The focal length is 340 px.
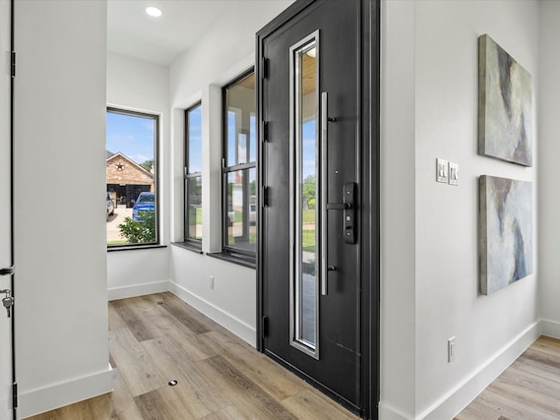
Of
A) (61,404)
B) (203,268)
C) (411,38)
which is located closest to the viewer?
(411,38)

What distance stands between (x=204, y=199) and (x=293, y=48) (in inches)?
71.6

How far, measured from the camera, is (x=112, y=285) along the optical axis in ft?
13.0

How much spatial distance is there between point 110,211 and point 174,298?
1.31m

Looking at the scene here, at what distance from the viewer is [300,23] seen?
7.18 feet

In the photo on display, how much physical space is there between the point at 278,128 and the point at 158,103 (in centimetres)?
255

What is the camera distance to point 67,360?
1900 mm

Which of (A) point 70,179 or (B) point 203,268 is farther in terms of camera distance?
(B) point 203,268

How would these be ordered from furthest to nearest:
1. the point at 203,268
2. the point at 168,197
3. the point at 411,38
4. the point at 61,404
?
the point at 168,197, the point at 203,268, the point at 61,404, the point at 411,38

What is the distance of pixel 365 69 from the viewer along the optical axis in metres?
1.72

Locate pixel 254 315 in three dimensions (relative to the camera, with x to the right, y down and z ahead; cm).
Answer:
(-20, 82, 267)

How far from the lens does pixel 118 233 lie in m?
4.18

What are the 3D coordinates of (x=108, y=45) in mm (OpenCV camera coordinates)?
(-1896, -1820, 3786)

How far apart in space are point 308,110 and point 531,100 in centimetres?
184

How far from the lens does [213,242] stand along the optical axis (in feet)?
11.3

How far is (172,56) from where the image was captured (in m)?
4.08

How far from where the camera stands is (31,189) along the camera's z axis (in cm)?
180

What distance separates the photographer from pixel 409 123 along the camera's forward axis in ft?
5.09

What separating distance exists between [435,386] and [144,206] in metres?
3.79

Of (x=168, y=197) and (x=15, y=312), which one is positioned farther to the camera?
(x=168, y=197)

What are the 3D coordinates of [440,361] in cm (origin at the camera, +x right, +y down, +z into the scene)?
(79, 75, 169)

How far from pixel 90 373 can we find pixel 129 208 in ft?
8.63

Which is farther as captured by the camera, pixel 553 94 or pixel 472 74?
pixel 553 94
